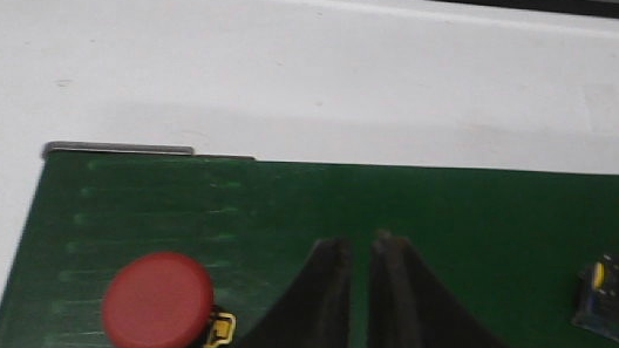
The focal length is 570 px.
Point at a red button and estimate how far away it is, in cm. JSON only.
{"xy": [157, 301], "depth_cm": 20.7}
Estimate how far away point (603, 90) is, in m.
0.463
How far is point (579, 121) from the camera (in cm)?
44.4
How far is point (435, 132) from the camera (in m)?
0.424
